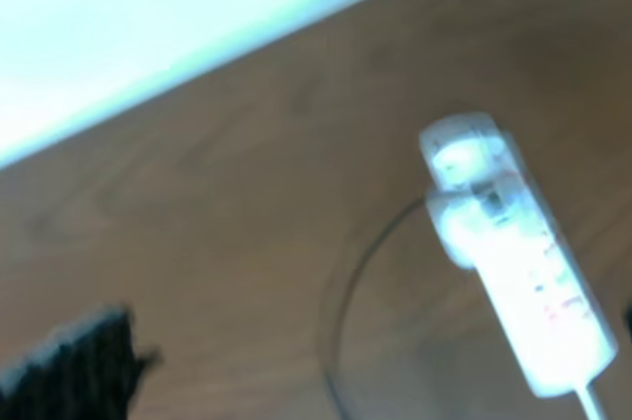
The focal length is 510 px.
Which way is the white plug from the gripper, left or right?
right
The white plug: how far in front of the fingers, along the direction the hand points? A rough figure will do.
246 millimeters
